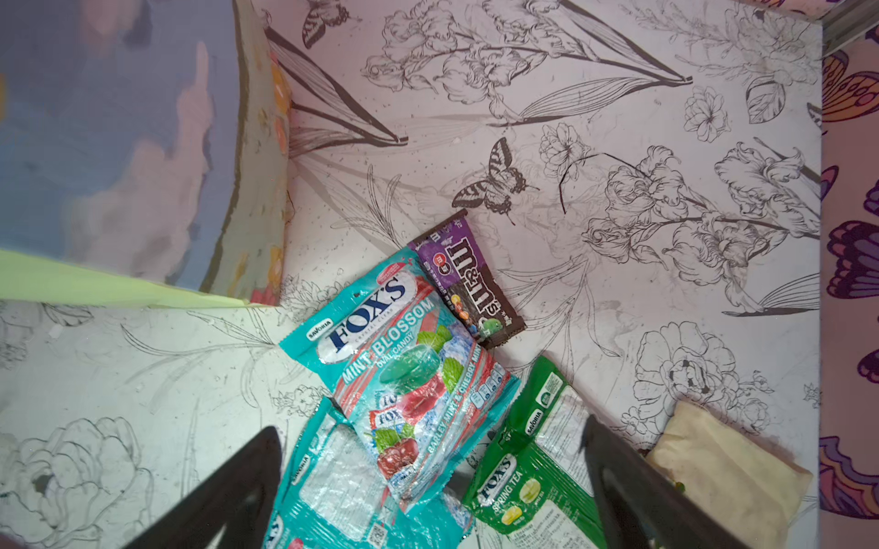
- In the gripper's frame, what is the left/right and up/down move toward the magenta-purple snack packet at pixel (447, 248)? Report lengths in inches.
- 0.5 inches to the right, 0.9 inches down
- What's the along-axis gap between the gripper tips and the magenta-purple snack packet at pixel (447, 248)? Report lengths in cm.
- 20.0 centimeters
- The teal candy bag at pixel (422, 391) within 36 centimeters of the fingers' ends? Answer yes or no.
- yes
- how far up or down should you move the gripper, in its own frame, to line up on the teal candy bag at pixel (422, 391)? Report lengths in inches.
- 4.4 inches down
